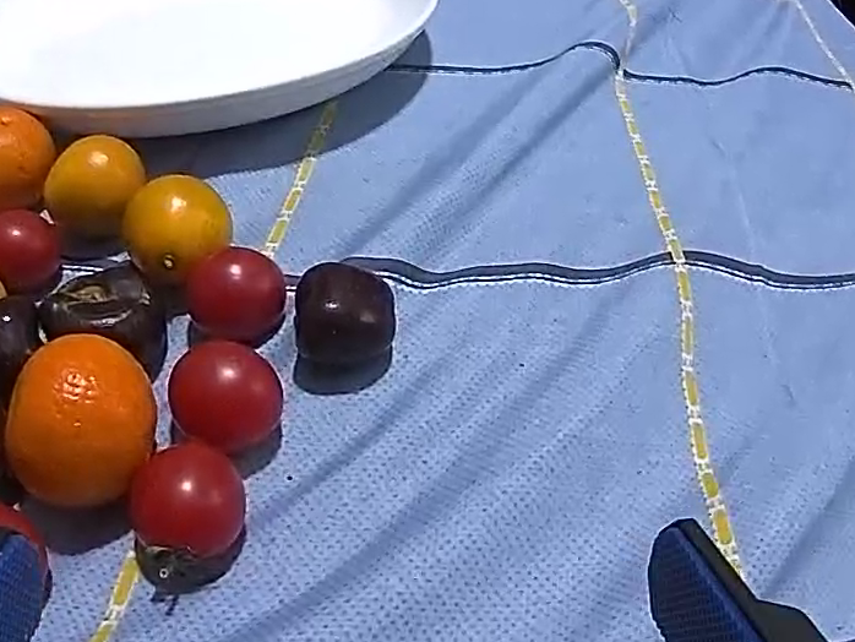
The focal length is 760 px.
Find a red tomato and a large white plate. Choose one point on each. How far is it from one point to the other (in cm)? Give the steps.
Red tomato: at (185, 498), depth ≈ 17.1 cm
Large white plate: at (185, 27), depth ≈ 39.4 cm
Offset across the image ≈ 21.2 cm
Depth offset = 39.4 - 17.1 = 22.3 cm
Total distance = √(offset across the image² + depth offset²) = √(21.2² + 22.3²) = 30.8 cm
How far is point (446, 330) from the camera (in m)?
0.241
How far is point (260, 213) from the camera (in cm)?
28.6
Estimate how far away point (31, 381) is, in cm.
17.7
